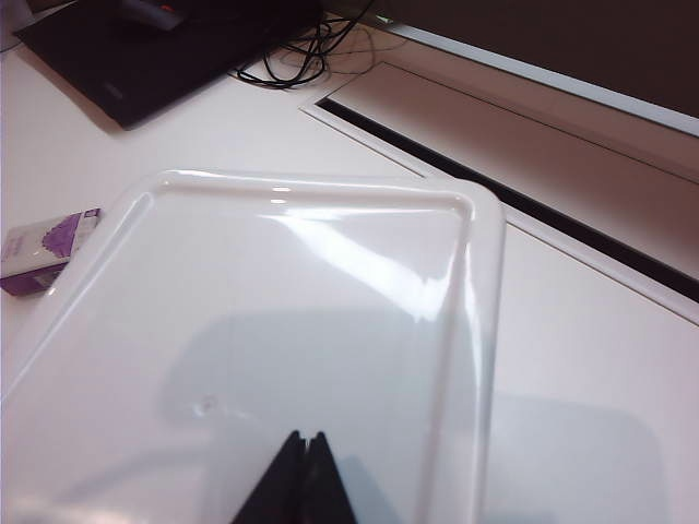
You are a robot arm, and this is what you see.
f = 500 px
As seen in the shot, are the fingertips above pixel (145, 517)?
yes

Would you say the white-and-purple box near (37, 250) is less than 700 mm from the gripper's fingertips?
yes

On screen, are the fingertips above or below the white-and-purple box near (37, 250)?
below

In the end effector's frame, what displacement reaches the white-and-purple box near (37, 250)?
233 mm to the left, 106 mm down and 253 mm forward

